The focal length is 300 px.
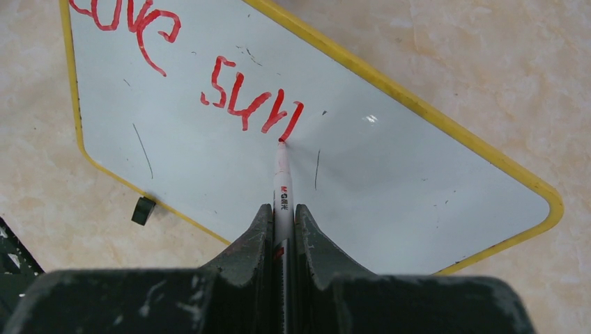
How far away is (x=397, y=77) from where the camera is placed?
1.067 ft

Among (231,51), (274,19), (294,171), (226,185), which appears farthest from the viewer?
(226,185)

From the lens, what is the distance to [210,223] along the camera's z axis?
0.282 meters

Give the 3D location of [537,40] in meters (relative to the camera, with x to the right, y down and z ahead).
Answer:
(0.274, -0.146, 0.338)

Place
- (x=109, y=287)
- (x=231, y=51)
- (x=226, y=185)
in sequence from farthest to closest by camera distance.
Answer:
(x=226, y=185), (x=231, y=51), (x=109, y=287)

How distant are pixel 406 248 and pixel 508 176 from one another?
0.279 feet

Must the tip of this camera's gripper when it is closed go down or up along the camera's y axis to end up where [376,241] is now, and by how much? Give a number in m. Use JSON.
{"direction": "down", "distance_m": 0.032}

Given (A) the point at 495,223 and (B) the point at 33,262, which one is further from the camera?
(B) the point at 33,262

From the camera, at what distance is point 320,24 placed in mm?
318

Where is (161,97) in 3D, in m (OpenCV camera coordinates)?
(-0.090, -0.048, 0.201)

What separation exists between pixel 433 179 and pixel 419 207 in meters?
0.024

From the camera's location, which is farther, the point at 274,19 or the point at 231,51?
the point at 231,51

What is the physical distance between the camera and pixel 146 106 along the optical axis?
0.691 ft

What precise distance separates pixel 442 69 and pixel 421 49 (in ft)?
0.105

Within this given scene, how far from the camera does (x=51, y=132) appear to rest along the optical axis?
298 mm

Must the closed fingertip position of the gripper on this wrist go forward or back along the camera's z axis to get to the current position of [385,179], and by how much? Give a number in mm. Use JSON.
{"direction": "forward", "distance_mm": 28}

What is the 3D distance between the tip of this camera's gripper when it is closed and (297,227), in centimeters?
3.6

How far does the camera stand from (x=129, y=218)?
305 millimetres

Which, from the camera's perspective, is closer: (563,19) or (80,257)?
(80,257)

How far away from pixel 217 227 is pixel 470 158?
21.6 cm

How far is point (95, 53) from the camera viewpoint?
19.5 centimetres

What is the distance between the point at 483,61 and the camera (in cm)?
33.3

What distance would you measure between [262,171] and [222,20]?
0.328 feet

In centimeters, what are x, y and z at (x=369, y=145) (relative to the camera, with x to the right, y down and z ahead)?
(4.1, -1.3, 16.6)

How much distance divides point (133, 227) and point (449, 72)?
1.231ft

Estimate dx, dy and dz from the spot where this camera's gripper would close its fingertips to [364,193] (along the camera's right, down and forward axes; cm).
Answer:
(4.7, -0.5, 4.2)

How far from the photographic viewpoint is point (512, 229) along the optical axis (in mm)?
168
